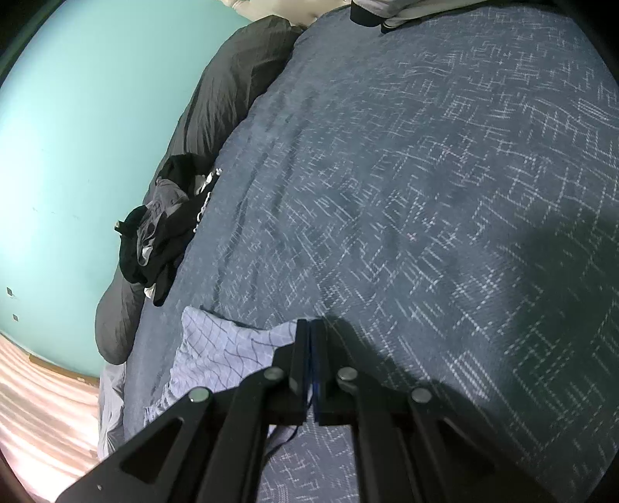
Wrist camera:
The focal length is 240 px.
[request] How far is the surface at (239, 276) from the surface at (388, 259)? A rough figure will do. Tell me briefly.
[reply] Estimated: 16 centimeters.
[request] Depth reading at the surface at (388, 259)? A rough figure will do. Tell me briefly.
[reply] I'd estimate 12 centimeters.
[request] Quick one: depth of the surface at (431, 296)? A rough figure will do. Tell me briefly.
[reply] Around 9 centimeters.
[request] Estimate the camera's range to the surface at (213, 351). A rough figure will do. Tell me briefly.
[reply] Depth: 20 centimeters.
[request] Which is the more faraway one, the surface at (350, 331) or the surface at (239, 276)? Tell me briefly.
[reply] The surface at (239, 276) is further away.
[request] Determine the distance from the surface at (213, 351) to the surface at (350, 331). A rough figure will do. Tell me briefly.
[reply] About 15 centimeters.
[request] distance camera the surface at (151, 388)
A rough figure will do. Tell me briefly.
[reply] It's about 40 centimeters away.
